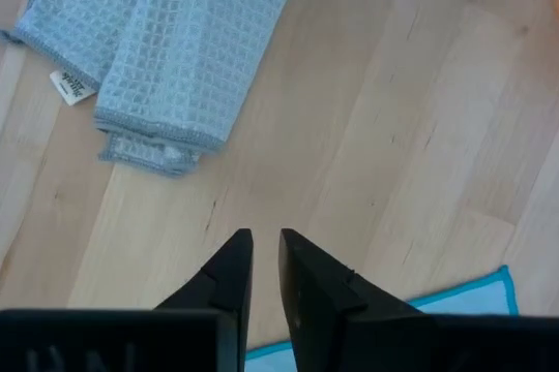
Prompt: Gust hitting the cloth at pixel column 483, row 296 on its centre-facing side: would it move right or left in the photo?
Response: right

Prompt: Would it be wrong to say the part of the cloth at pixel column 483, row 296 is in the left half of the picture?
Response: yes

